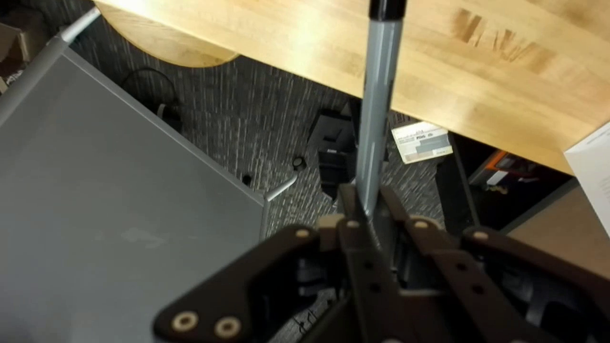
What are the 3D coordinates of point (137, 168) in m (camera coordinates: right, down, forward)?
(-0.641, -0.012, 1.335)

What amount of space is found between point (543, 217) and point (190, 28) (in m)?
1.106

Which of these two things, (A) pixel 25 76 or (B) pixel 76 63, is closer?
(A) pixel 25 76

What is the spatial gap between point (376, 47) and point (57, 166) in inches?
49.82

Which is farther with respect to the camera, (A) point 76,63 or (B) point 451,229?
(B) point 451,229

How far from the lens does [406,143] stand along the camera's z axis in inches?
67.94

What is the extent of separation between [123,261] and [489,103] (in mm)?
1174

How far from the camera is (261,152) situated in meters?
2.009

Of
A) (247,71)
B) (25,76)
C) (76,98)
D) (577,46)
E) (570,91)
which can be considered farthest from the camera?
(247,71)

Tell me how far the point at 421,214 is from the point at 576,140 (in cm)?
203.6

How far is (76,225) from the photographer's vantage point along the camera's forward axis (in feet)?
3.558

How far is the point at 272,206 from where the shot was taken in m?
2.353

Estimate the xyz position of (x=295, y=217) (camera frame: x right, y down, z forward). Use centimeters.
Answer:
(-6.9, 32.7, 246.5)

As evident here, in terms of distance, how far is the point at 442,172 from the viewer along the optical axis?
6.370 feet

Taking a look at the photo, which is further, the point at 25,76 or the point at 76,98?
the point at 76,98

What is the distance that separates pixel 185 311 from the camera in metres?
0.084

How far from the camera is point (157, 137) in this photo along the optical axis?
4.863 feet

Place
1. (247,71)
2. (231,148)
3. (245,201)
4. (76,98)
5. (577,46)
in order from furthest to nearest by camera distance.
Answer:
(231,148) > (245,201) > (247,71) > (76,98) > (577,46)

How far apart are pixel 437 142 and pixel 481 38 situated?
1449mm

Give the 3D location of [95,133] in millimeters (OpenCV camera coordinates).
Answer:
(-751, -138, 1252)

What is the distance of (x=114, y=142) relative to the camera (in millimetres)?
1299

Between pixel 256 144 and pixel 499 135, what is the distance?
1.611 metres

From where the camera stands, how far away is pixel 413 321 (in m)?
0.082
